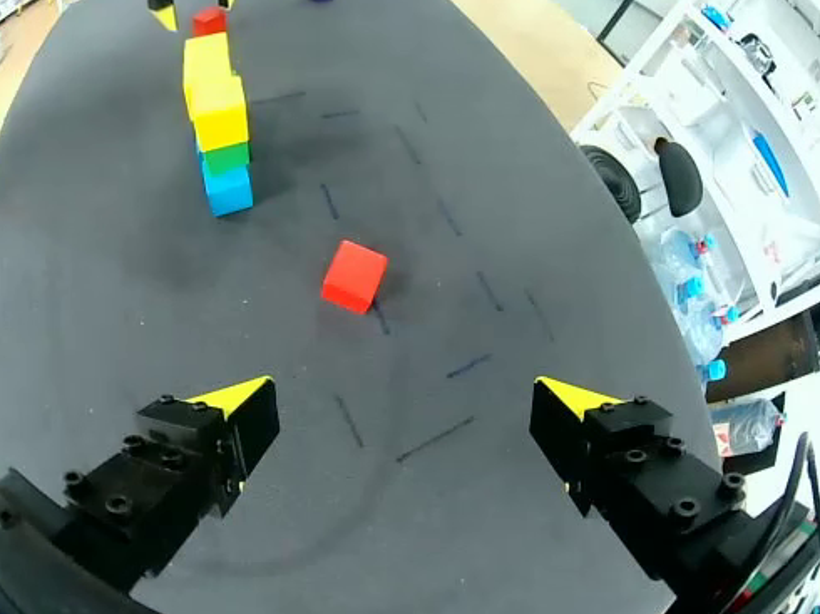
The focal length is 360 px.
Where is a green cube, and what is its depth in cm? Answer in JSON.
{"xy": [223, 161], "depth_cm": 18.6}
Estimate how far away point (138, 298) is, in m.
0.181
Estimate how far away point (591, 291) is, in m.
0.289
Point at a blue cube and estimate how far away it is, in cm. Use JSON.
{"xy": [230, 194], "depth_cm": 20.8}
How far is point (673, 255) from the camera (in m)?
0.935
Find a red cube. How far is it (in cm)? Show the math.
Position in the image: (352, 280)
Edges: (329, 266), (377, 287)
Span in the image = sqrt((377 - 329)^2 + (287 - 266)^2) = 52 px
Physical span: about 3.0 cm
Distance from the camera = focal length * physical span / span in the image = 360 * 3.0 / 52 = 20.8 cm
